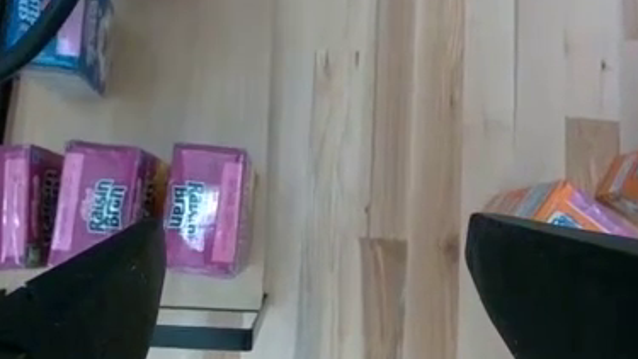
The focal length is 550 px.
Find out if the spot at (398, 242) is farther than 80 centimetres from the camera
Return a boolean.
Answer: False
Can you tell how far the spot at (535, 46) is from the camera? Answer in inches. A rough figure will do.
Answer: 20
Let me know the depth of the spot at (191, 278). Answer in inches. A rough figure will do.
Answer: 17
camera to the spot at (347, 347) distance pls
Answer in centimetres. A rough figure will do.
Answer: 46
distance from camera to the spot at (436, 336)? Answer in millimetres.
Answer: 470
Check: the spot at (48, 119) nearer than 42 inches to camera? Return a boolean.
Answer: True
